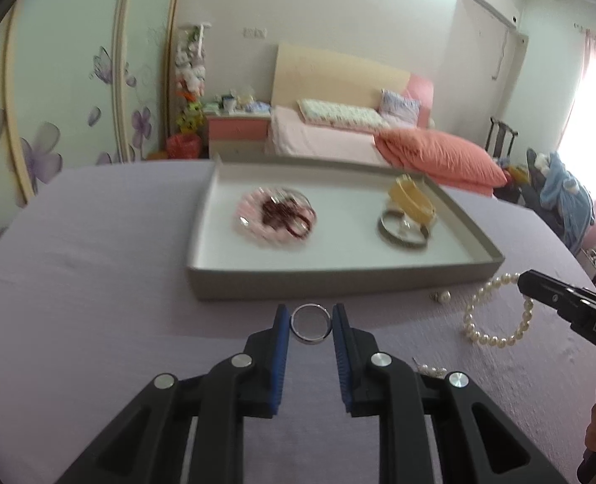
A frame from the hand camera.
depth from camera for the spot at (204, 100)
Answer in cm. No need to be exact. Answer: 179 cm
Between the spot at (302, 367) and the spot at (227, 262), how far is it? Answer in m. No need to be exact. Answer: 0.11 m
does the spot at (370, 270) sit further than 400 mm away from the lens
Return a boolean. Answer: false
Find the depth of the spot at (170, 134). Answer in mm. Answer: 1868 mm
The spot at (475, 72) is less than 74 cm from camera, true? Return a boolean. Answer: false
